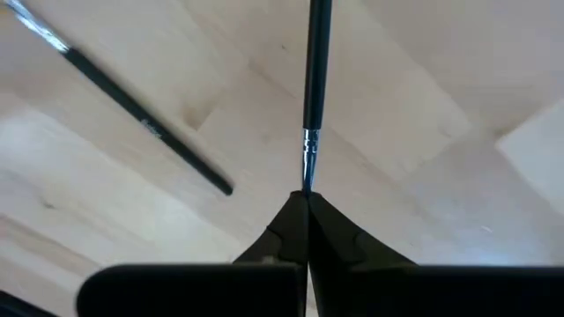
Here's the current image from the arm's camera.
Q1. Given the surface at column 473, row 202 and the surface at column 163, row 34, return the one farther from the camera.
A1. The surface at column 473, row 202.

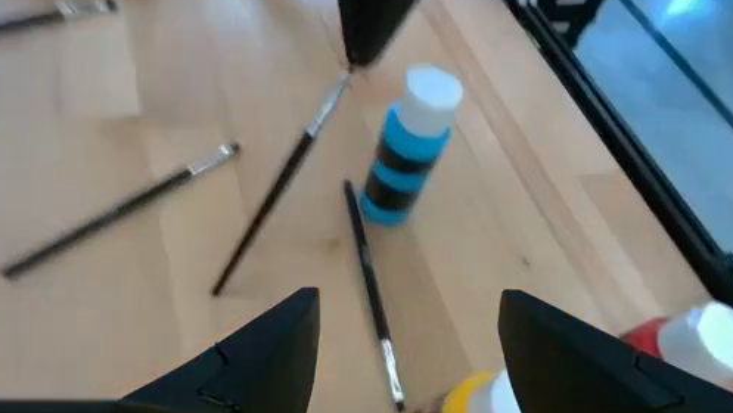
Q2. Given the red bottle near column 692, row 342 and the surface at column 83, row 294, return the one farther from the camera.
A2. The surface at column 83, row 294.

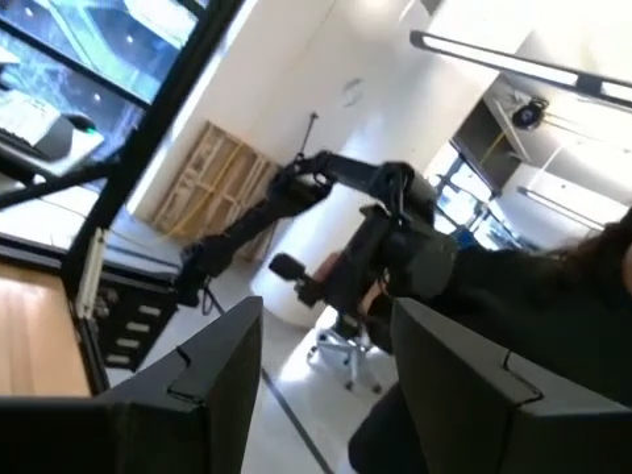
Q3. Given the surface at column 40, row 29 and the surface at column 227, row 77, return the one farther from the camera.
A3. The surface at column 227, row 77.

